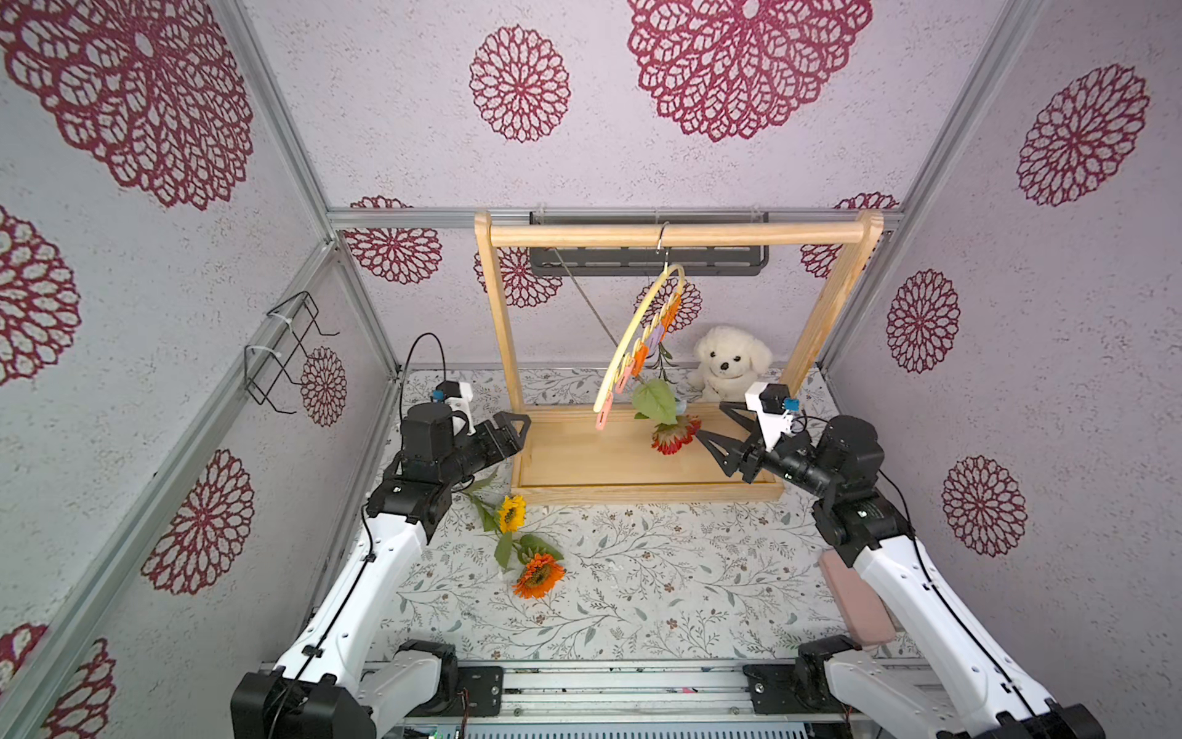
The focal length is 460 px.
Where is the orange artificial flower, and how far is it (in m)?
(542, 572), 0.844 m
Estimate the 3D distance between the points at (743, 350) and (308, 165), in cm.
93.8
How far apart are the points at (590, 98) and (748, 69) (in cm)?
26.7
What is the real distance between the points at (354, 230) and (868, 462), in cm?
104.2
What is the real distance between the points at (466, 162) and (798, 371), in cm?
73.1
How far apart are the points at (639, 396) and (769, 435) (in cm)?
25.8
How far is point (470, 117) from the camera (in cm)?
81.7
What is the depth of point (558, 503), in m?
0.965
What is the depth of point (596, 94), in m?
0.794
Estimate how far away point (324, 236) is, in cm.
95.4
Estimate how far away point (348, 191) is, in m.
0.916
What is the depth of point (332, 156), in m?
0.865
